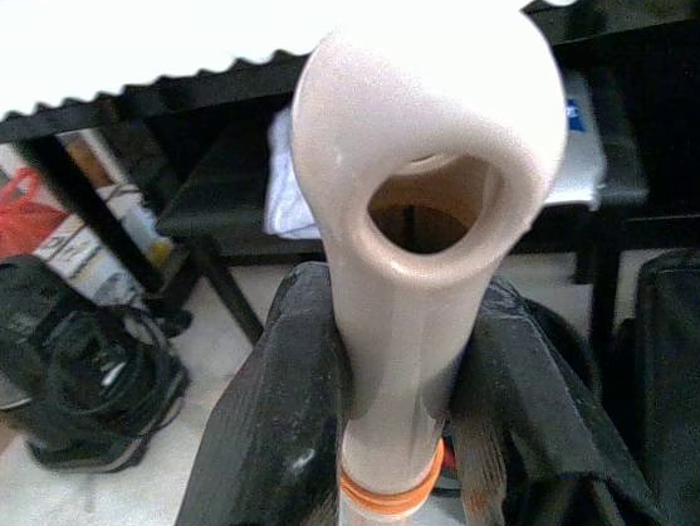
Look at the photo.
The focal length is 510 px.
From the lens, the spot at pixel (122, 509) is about 1023 mm away.
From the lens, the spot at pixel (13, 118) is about 844 mm away.
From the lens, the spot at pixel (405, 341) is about 70 mm away.
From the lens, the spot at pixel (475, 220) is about 62 mm away.
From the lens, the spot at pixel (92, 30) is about 694 mm away.
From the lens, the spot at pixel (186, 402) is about 1180 mm away.
